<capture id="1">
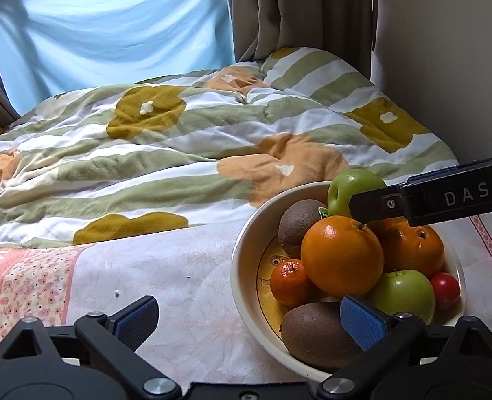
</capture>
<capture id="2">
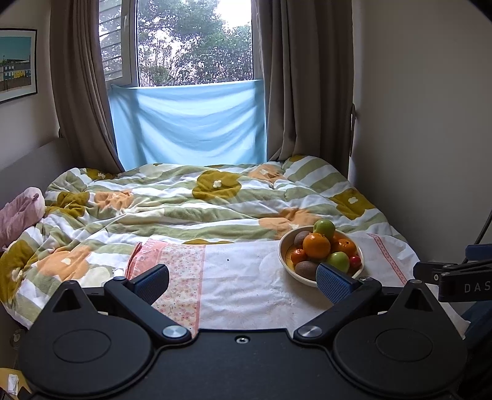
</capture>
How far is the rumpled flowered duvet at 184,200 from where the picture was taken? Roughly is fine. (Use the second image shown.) Maybe 111 cm.
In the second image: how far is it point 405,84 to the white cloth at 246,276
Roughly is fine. 118 cm or so.
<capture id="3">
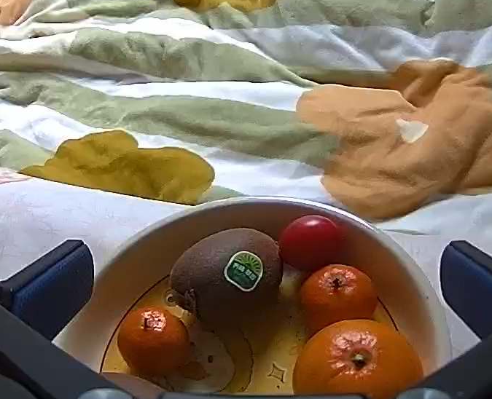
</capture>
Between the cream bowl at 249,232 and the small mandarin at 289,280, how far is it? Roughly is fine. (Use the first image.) 6 cm
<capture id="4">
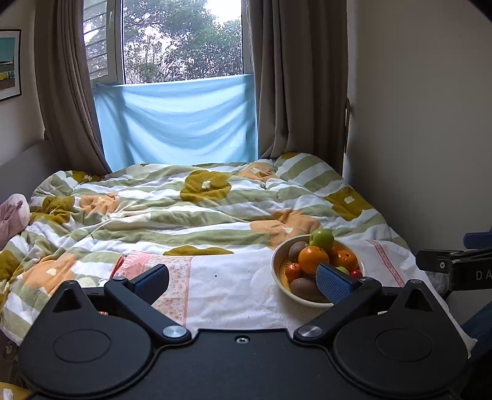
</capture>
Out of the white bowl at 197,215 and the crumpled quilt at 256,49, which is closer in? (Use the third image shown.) The white bowl, I think.
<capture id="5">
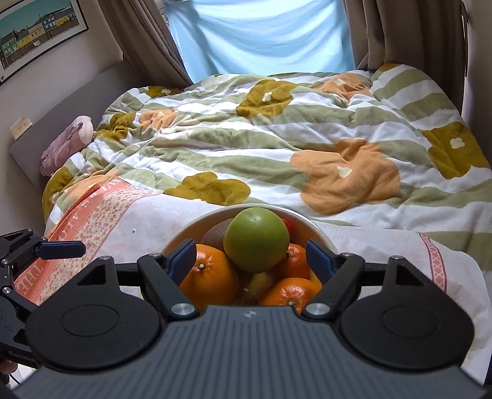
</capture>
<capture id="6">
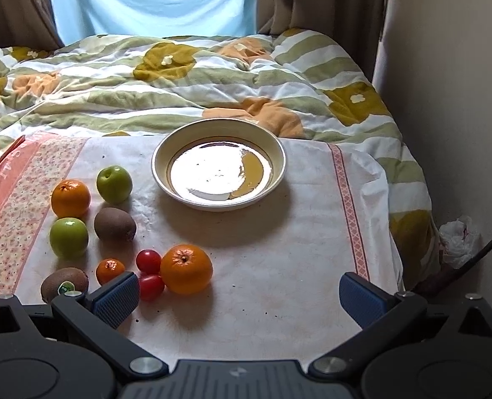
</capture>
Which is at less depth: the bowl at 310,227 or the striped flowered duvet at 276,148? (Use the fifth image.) The bowl is the nearer one.
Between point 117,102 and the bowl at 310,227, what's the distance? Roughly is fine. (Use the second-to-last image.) It comes to 146 cm.
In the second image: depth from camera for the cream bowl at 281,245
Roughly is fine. 51 cm or so.
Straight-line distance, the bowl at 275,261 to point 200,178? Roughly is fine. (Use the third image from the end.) Approximately 79 cm.
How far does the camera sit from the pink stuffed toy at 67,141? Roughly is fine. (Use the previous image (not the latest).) Looks like 92 cm.
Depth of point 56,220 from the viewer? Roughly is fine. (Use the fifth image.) Point 56,220 sits about 67 cm away.
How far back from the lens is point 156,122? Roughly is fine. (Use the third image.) It's about 72 cm away.
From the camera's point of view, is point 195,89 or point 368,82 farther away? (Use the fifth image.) It's point 195,89.
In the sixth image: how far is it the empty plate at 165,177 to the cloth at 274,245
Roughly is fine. About 19 cm.
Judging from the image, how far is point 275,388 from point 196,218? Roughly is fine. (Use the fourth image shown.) Around 92 cm.
